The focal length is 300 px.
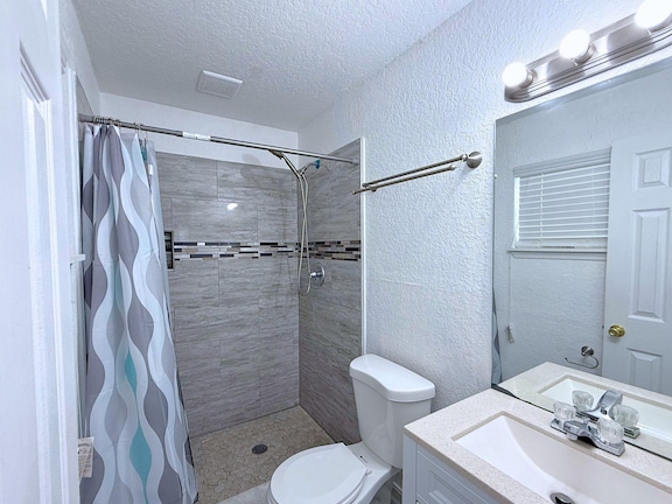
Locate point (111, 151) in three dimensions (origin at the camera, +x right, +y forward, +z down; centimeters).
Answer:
(-96, 126, -43)

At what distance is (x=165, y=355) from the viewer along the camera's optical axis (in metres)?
1.28

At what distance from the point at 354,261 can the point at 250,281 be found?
94 centimetres

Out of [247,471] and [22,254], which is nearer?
[22,254]

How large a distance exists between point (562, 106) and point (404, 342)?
1.15 m

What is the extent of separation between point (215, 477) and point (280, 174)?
2.14 metres

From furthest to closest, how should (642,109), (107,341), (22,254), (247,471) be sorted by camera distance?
(247,471) > (107,341) > (642,109) > (22,254)

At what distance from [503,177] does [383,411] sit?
43.5 inches

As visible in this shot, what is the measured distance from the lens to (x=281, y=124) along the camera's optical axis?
2.37 m

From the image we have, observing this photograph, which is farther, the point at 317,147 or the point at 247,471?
the point at 317,147

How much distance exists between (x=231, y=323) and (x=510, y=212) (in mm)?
1975

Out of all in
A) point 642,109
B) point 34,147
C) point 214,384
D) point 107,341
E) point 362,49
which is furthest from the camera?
point 214,384

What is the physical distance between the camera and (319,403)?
2.25 metres

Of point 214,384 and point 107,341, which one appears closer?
point 107,341

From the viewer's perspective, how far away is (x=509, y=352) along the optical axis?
3.73 feet

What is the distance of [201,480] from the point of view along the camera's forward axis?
1.73 m

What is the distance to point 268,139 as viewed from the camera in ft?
7.98

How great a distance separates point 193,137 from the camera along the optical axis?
1.40m

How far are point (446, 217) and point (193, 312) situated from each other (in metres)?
1.81

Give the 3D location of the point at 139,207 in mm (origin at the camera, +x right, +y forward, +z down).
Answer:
(-863, 1292, -194)

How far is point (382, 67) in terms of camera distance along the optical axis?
1633 millimetres

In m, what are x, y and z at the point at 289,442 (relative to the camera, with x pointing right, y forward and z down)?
(-0.33, 2.08, 1.36)

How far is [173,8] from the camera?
4.01 ft
